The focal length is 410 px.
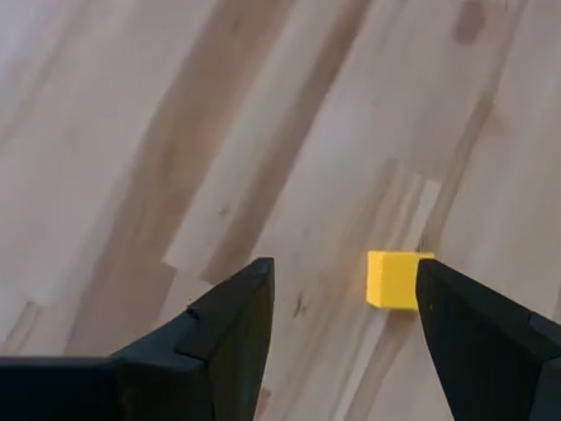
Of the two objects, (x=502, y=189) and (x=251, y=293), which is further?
(x=502, y=189)

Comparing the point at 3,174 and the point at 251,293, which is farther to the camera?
the point at 3,174

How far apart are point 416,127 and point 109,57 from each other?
7.56 inches

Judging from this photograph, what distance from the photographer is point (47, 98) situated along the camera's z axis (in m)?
0.25

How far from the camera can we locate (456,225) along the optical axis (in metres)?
0.25

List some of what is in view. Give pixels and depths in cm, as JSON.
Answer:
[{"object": "cube", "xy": [393, 280], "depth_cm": 22.4}]

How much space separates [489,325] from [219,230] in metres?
0.19

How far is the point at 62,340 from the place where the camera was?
0.766 ft

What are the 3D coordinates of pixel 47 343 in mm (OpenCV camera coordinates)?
(-126, 72, 233)

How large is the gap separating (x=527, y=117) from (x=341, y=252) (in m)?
0.15

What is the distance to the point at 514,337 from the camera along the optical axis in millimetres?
64

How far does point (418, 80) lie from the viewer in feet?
0.85

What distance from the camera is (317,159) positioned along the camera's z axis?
0.25 metres

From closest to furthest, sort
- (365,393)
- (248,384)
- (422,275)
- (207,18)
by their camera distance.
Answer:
(248,384) → (422,275) → (365,393) → (207,18)

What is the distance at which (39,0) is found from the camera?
25.5 cm

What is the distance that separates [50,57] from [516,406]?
28.3cm

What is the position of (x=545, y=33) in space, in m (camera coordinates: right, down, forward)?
(0.183, -0.122, 0.266)

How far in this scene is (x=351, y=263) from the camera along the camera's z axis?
244mm
